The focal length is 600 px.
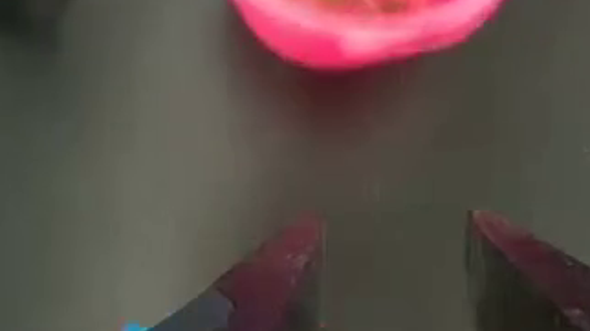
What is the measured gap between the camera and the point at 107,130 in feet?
1.012

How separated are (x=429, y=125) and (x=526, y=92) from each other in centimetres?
6.0

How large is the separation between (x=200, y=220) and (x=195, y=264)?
22 millimetres

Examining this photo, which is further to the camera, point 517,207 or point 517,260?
point 517,207

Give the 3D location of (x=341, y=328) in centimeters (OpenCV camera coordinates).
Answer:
(2.4, 8.3, 30.7)

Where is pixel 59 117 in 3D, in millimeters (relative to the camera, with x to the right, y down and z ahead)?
(-120, -25, 308)

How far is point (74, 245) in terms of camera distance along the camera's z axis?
302 millimetres

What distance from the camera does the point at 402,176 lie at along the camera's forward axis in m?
0.316

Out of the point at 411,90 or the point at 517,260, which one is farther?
the point at 411,90

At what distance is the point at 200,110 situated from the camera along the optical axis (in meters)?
0.313

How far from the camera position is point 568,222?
1.050ft

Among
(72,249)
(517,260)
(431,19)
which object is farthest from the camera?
(72,249)

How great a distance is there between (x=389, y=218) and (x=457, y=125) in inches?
2.51

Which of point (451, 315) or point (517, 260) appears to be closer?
point (517, 260)

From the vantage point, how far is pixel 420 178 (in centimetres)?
31.7

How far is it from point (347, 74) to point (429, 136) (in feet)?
0.184

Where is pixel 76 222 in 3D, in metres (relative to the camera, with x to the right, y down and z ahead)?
(-0.109, 0.028, 0.303)

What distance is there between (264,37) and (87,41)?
0.314 ft

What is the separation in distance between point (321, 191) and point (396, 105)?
2.45 inches

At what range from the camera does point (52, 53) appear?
0.310 meters

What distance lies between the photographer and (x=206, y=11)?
31.8cm

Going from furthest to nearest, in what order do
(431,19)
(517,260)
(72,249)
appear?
(72,249) > (431,19) > (517,260)

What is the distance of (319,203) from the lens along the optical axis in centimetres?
31.2
